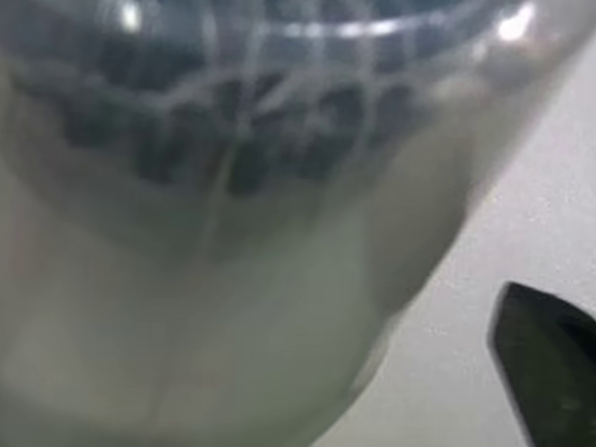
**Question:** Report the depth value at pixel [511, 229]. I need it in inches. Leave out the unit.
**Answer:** 9.5

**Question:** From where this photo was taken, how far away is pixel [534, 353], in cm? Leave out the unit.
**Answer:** 12.3

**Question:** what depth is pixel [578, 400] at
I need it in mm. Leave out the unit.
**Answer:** 112

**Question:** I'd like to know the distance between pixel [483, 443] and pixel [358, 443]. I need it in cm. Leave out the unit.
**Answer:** 2.6

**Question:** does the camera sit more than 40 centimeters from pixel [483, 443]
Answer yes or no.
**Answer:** no

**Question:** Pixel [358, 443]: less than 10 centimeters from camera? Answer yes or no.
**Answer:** no

